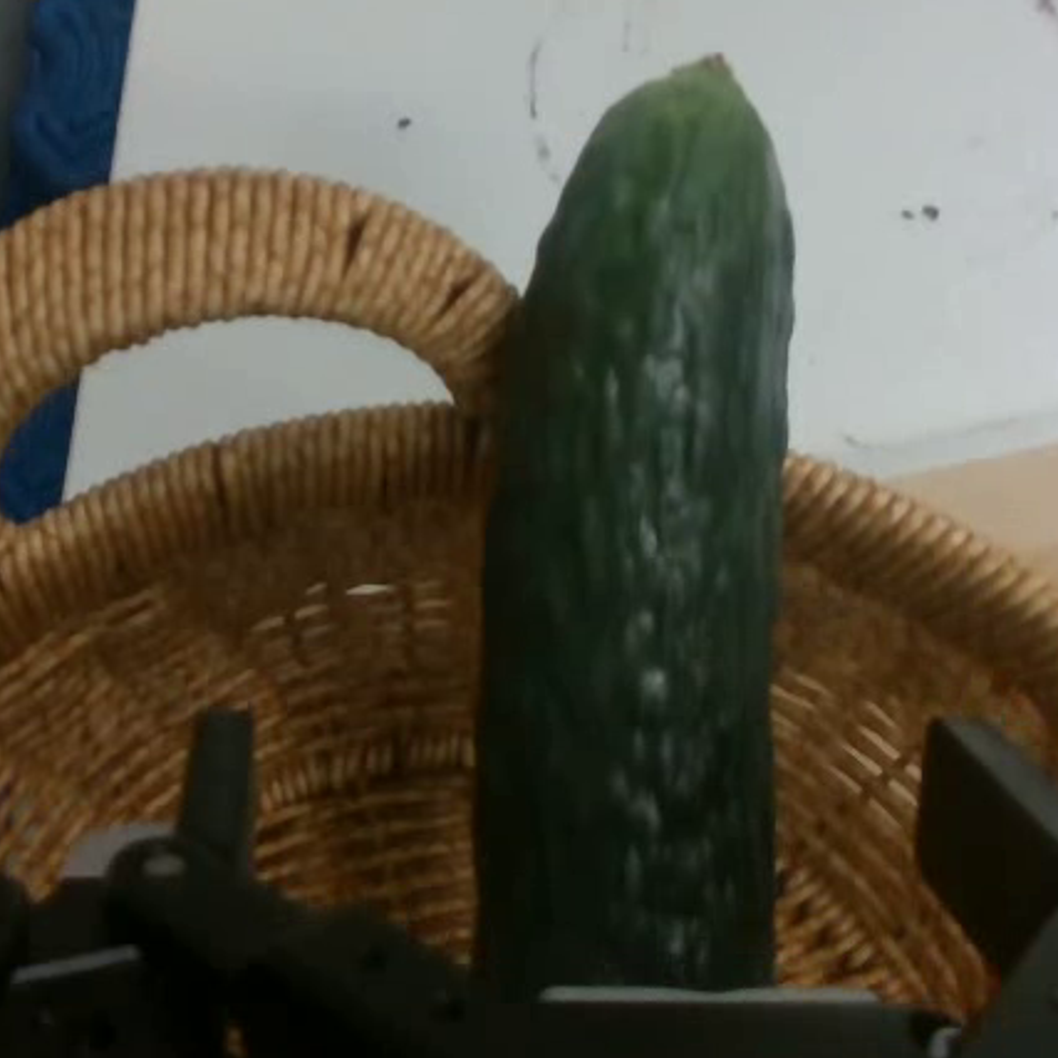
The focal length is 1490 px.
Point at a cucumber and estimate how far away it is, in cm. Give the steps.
Location: (638, 511)
Opposite edges: (487, 525), (779, 533)
Size in pixels = sqrt((779 - 487)^2 + (533 - 525)^2) = 292 px
Real size ≈ 3.7 cm
Distance from the camera = focal length * real size / size in pixels = 1490 * 3.7 / 292 = 18.9 cm
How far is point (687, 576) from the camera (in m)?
0.182
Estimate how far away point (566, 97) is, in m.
0.356
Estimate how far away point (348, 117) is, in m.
0.364
